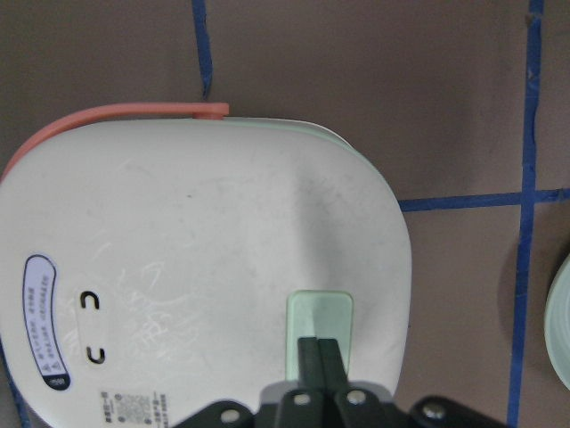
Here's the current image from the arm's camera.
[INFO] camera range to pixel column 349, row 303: 0.160m
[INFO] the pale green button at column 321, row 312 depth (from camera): 0.161m
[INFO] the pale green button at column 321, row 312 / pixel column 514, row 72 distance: 0.251m
